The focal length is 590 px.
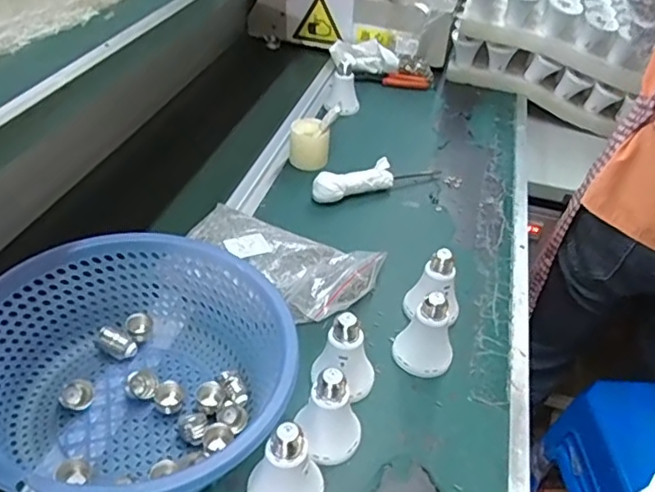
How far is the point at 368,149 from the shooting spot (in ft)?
3.949

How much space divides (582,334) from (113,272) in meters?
0.777

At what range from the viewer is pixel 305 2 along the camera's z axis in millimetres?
1299

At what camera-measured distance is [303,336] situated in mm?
665

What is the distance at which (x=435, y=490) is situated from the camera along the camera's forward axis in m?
0.529

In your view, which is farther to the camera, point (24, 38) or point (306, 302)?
point (306, 302)

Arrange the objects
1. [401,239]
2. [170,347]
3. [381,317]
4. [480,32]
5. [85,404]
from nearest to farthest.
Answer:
[85,404]
[170,347]
[381,317]
[401,239]
[480,32]

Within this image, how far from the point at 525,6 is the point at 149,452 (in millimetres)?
1065

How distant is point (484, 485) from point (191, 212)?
1.042 meters

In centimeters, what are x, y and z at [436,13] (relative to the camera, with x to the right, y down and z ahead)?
(22.9, -48.6, 122.7)

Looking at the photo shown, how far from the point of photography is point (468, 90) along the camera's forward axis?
1.213m

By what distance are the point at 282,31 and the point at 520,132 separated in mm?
594

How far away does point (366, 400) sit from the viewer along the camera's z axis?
0.599m

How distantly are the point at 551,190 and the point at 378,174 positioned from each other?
380 mm

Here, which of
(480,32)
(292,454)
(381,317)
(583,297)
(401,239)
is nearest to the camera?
(292,454)

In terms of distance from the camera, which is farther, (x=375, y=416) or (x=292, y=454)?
(x=375, y=416)

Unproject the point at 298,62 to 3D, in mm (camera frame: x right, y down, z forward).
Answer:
(-65, -415, 1345)

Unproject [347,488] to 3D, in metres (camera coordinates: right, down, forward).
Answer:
(0.018, 0.217, 0.529)

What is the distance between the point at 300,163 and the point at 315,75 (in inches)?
18.67

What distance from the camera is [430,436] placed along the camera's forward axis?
1.871 feet

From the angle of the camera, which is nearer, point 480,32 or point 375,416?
point 375,416

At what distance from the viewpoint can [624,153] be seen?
2.621 feet

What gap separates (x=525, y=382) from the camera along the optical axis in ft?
2.057
